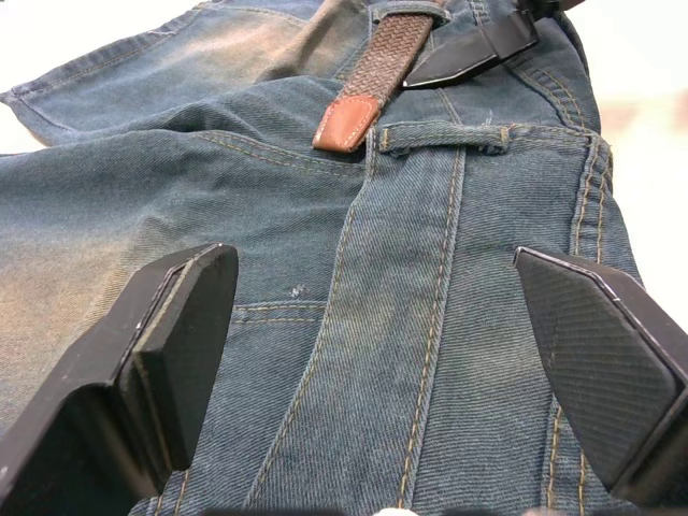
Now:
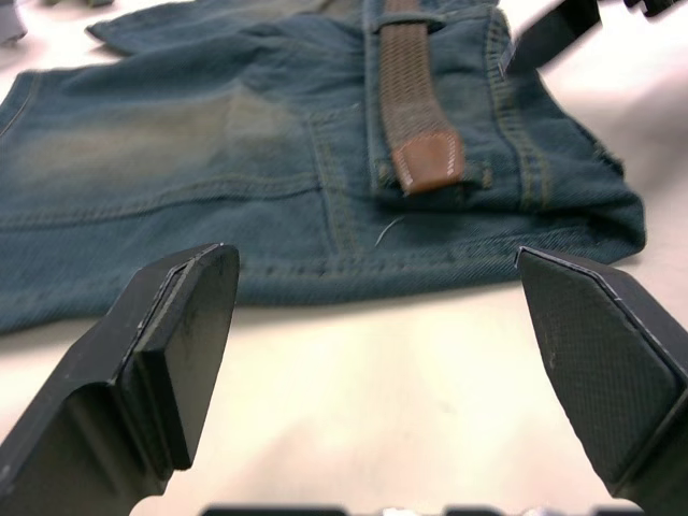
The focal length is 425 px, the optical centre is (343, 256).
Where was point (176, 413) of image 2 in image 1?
on the gripper
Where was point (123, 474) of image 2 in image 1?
on the gripper
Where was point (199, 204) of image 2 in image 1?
hidden
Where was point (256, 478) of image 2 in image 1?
out of view
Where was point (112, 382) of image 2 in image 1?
on the gripper
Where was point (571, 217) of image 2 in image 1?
hidden
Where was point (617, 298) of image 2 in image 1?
on the gripper
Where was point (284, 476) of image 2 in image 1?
out of view
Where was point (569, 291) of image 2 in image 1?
on the gripper
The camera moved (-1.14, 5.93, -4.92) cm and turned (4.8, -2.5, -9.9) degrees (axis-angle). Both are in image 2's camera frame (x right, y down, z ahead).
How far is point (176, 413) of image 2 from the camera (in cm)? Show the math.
Same point in image 1: it moves with the camera, so can't triangulate
Estimated depth ~ 6.3 cm
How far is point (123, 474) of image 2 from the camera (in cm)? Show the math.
Same point in image 1: it moves with the camera, so can't triangulate
Estimated depth ~ 6.1 cm
